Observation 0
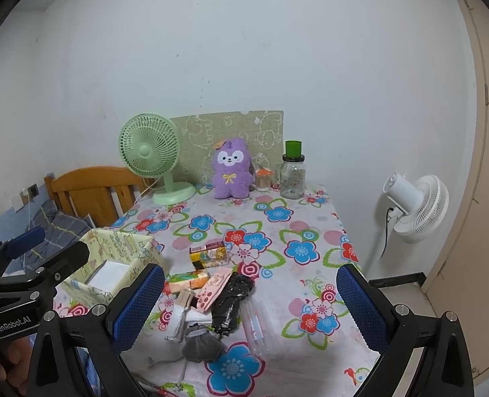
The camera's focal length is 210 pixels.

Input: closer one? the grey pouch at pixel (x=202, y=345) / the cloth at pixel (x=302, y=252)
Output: grey pouch
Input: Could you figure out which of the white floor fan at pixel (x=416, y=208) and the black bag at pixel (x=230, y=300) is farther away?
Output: white floor fan
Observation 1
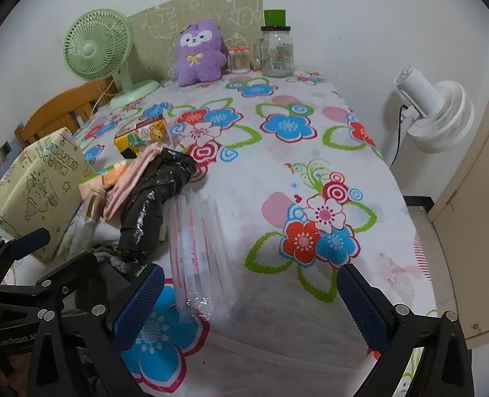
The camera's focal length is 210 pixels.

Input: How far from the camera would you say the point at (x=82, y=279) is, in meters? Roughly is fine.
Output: 0.10
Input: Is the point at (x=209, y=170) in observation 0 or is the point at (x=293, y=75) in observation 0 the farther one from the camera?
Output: point at (x=209, y=170) in observation 0
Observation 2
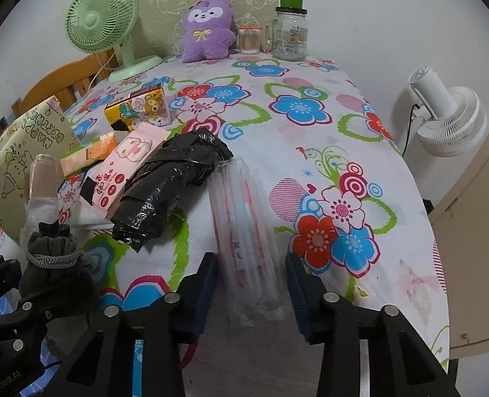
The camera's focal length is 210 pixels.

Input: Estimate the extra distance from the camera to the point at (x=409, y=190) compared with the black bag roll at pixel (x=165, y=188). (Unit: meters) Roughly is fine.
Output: 0.04
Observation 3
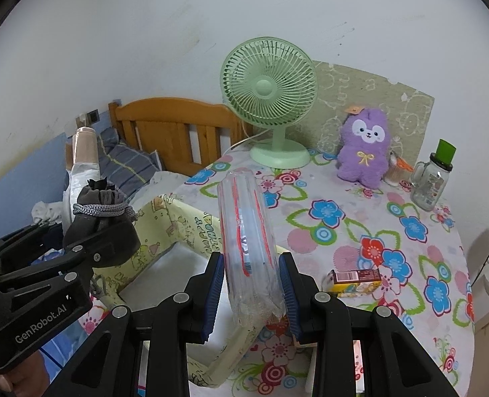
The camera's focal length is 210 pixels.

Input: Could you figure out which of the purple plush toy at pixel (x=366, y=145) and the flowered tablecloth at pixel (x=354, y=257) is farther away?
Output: purple plush toy
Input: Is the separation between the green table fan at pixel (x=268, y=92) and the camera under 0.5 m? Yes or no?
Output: yes
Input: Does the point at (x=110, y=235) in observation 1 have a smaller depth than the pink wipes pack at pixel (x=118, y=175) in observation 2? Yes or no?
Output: no
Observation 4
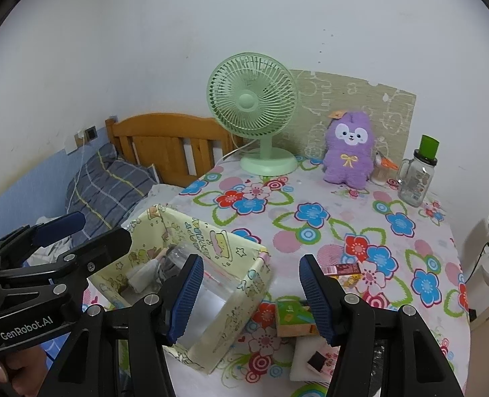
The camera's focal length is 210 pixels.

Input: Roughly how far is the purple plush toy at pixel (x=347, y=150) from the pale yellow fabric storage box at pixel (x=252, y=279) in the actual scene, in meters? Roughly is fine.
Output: 0.43
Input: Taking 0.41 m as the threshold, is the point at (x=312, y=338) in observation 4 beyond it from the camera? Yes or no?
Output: no
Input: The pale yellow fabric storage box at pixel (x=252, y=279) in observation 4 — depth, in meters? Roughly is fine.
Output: 0.20
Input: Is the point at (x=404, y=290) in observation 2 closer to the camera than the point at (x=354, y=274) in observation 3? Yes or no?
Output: yes
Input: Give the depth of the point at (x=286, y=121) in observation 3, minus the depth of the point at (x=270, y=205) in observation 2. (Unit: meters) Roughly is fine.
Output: 0.29
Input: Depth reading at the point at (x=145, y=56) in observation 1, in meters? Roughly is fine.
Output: 0.52
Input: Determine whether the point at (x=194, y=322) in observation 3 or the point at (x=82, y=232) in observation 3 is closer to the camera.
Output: point at (x=194, y=322) in observation 3
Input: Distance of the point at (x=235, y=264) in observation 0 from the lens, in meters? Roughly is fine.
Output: 0.42
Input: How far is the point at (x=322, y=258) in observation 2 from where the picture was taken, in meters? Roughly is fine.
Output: 0.13
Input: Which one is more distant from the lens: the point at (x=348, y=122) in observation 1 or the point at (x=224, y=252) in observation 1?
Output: point at (x=348, y=122) in observation 1
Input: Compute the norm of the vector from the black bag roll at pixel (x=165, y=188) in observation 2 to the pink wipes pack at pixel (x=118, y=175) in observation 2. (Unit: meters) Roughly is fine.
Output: 0.06
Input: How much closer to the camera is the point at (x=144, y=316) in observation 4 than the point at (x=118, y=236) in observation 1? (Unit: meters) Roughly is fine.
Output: 0.10
